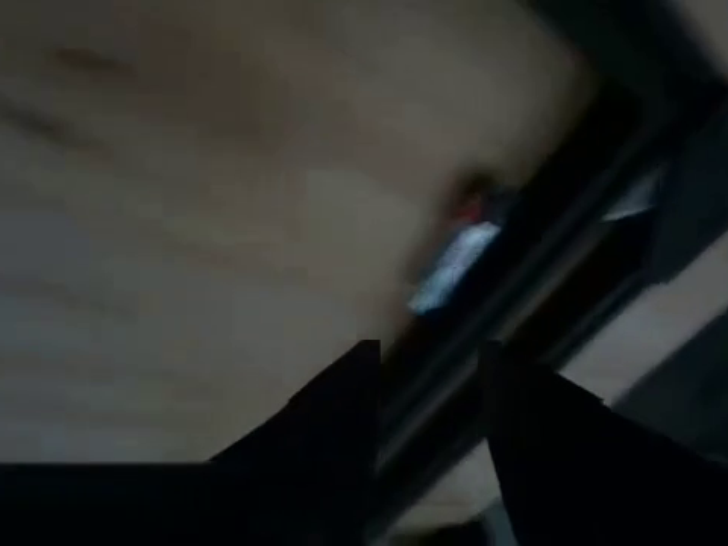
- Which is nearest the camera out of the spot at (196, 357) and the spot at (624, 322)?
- the spot at (196, 357)
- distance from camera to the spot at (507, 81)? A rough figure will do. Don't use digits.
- fourteen centimetres
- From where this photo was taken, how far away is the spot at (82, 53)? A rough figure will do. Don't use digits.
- eleven centimetres
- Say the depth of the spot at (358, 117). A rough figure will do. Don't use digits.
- thirteen centimetres
